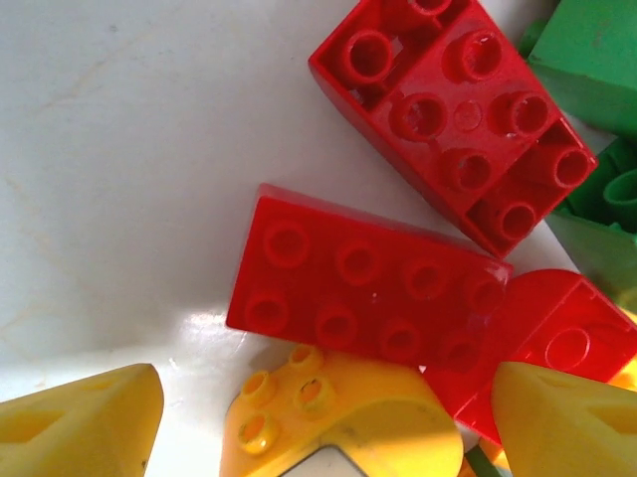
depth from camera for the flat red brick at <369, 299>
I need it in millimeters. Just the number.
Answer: 91
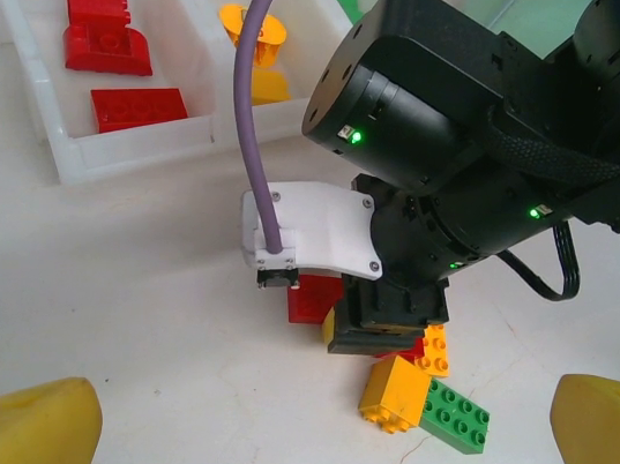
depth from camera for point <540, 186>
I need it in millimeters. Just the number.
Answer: 178
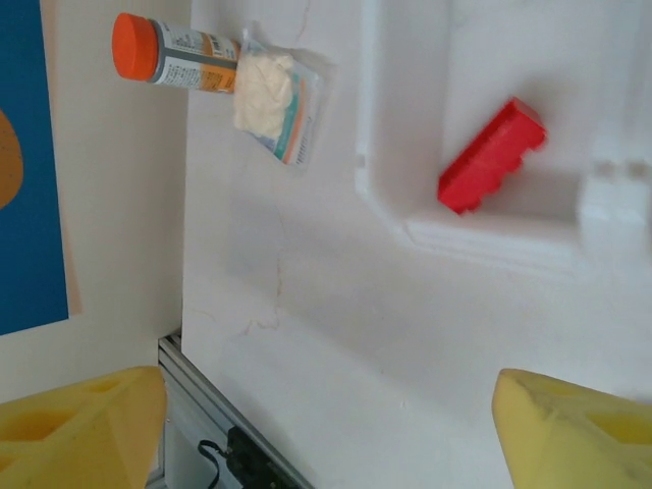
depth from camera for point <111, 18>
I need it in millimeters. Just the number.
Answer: 460
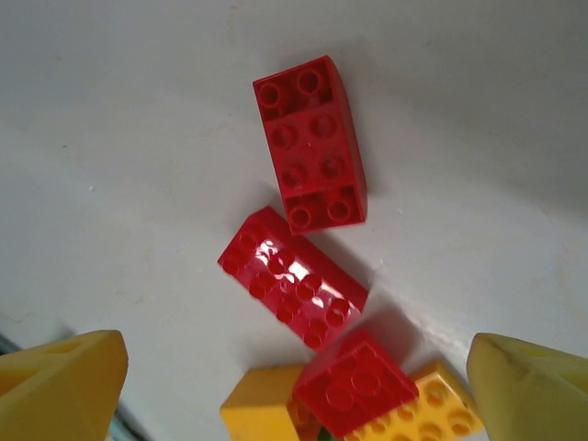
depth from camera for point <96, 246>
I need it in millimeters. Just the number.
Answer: 222
